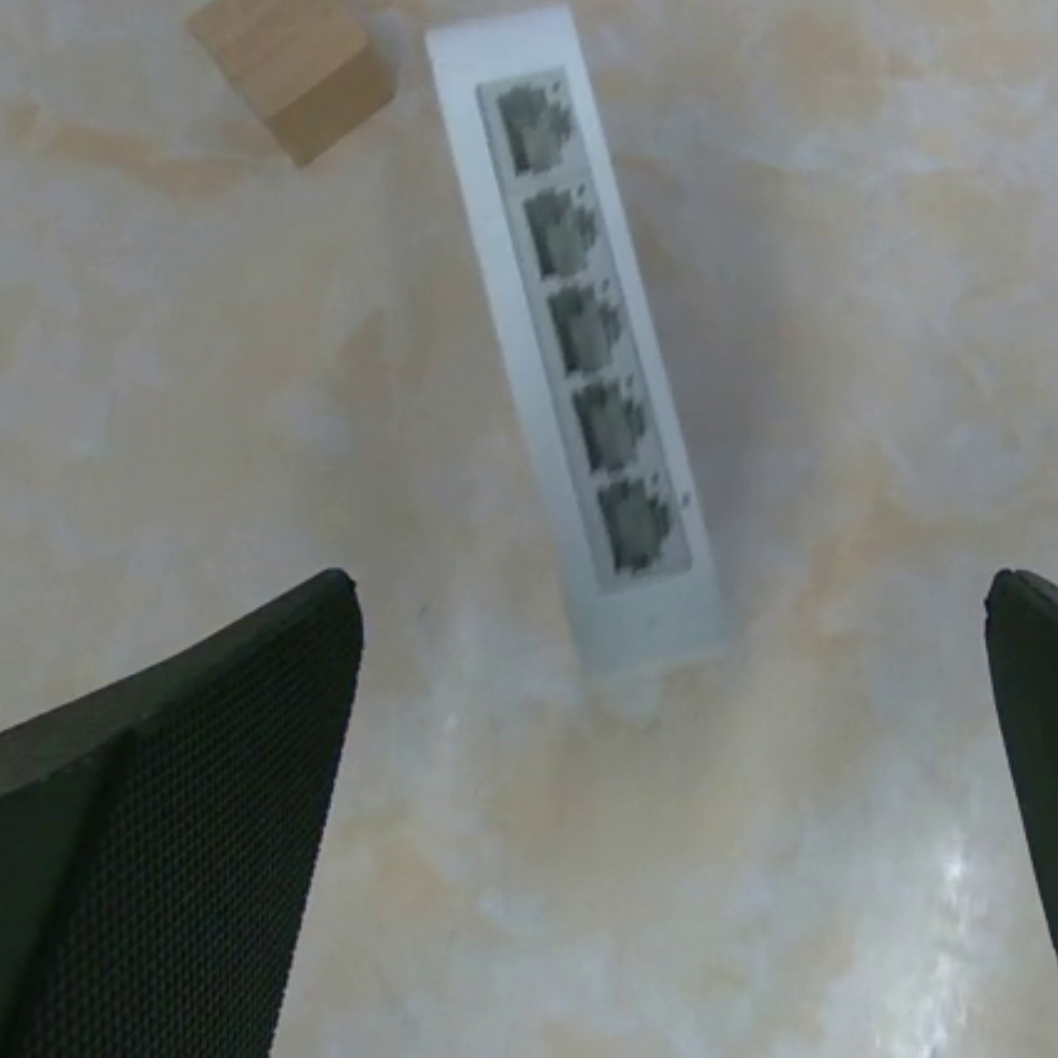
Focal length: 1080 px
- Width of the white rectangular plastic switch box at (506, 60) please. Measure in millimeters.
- Roughly 22 mm.
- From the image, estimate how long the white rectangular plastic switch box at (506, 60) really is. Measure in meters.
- Somewhere around 0.097 m.
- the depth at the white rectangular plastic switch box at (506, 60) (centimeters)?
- Maybe 15.8 cm.
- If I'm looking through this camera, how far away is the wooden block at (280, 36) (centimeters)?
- Its depth is about 20.1 cm.
